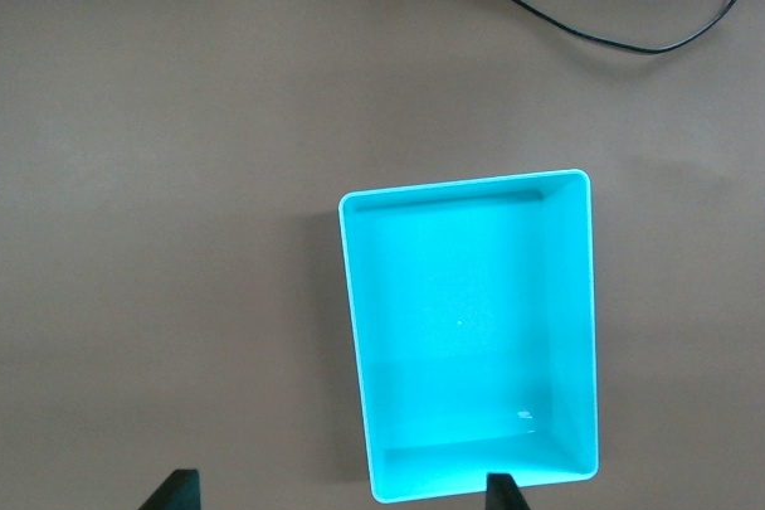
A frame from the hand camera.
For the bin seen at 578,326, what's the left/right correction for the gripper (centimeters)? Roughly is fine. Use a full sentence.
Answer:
I need to move sideways to line up with the bin seen at 578,326, and the move is 23 cm right.
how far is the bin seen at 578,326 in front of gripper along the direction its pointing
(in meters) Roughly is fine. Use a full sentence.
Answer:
To be level with the bin seen at 578,326, the gripper must still advance 0.35 m.
